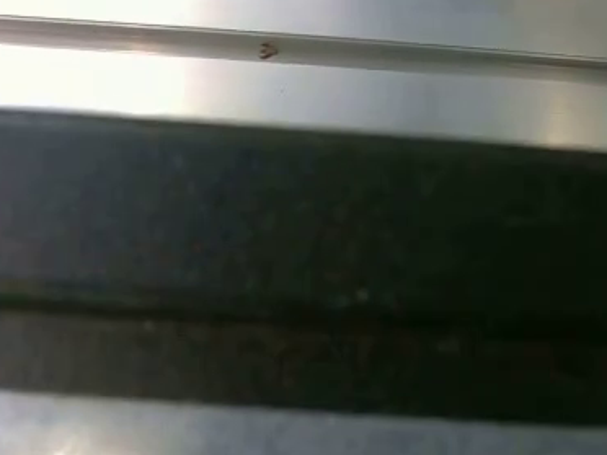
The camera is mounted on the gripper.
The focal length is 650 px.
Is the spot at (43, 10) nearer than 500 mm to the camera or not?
Yes.
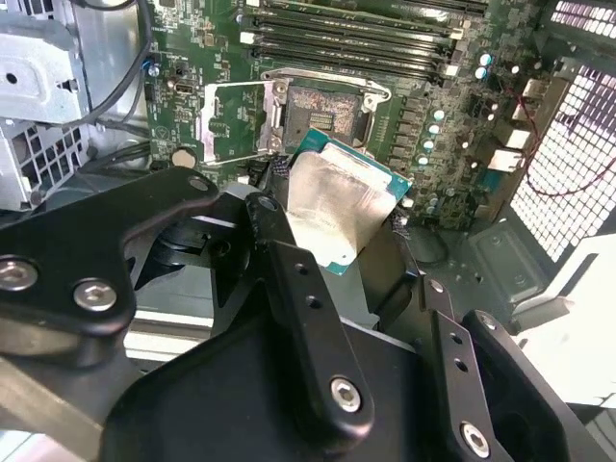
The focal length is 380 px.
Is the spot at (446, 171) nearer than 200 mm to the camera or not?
No.
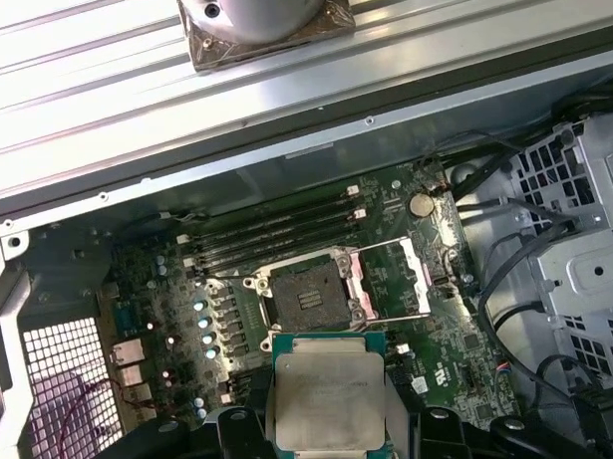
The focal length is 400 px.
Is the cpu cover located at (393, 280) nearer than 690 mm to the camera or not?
Yes.
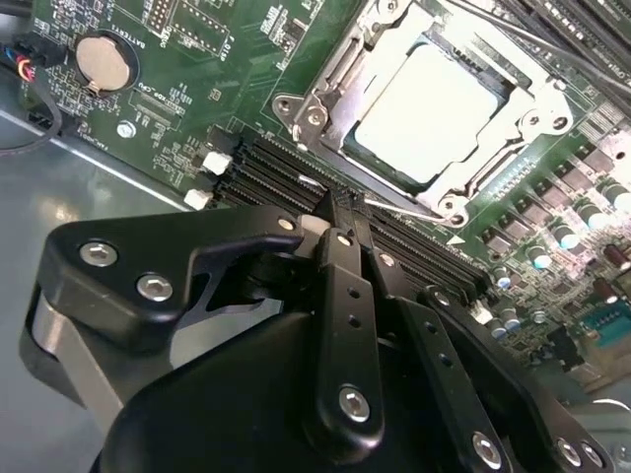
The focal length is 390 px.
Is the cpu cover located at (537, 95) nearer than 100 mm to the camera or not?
No.
